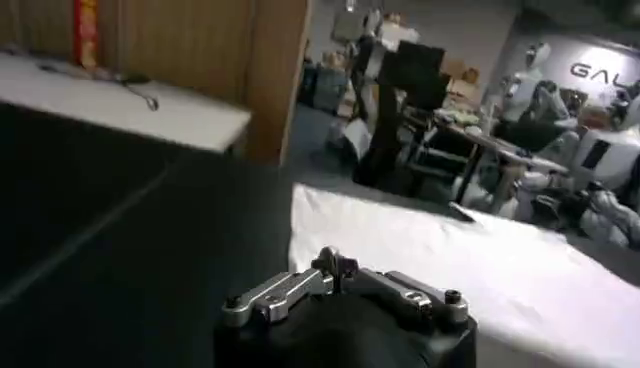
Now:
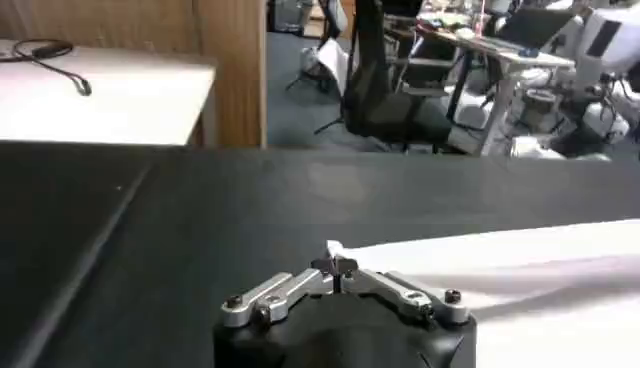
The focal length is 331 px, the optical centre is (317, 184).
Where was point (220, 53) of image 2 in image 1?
[258, 106]
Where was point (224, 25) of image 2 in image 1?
[267, 84]
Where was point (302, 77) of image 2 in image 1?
[327, 147]
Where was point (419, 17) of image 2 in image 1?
[436, 111]
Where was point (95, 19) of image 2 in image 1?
[171, 65]
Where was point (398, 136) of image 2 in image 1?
hidden
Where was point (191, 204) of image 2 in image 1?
[214, 182]
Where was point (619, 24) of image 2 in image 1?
[608, 144]
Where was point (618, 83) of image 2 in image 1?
[603, 192]
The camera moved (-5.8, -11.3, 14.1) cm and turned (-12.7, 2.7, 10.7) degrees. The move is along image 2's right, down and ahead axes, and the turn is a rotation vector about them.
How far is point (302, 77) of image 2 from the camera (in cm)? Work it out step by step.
Same point in image 1: (327, 147)
Lens distortion: small
Without the rotation = (327, 147) rotated by (12.7, -2.7, -10.7) degrees = (297, 70)
Disparity in y = 70 − 77 = -7 px, too small to triangulate
Depth ≈ 367.1 cm
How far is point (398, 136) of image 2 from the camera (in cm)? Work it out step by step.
Same point in image 1: hidden, so can't triangulate
Depth ≈ 160.1 cm
